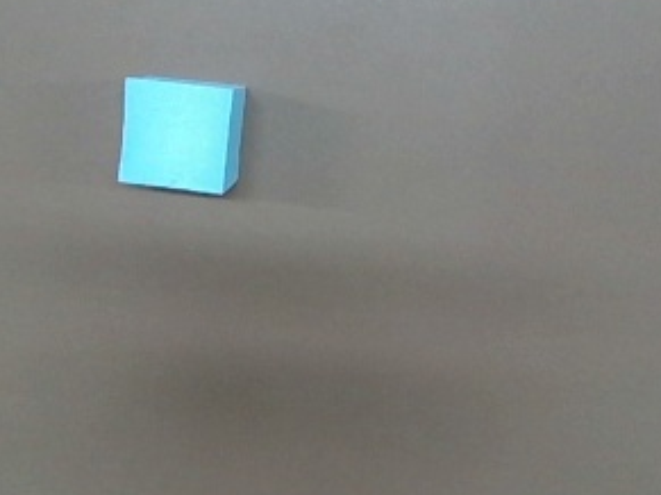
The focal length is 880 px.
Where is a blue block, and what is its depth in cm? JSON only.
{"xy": [180, 121], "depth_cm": 51.7}
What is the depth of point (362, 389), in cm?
57.9
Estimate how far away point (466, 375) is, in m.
0.57
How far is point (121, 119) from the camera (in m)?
0.55
